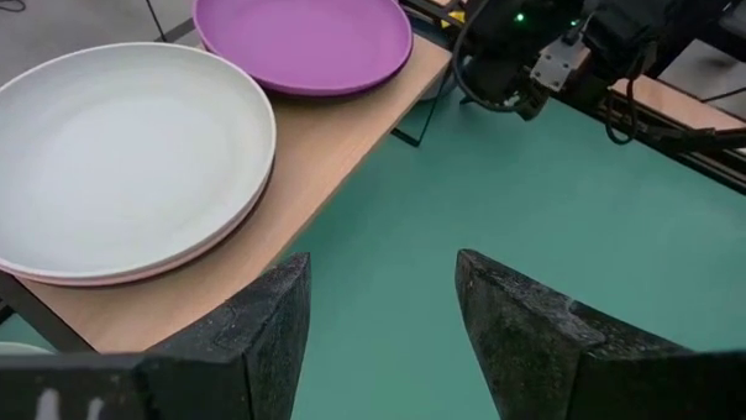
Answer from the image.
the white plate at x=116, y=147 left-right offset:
179mm left
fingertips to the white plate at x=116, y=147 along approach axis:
181mm
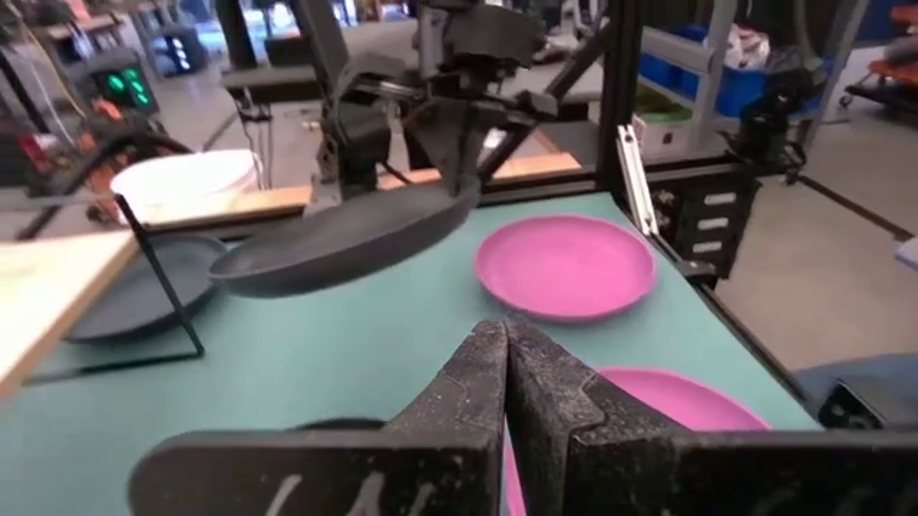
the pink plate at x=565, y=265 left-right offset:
106mm right
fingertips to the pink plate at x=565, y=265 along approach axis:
402mm
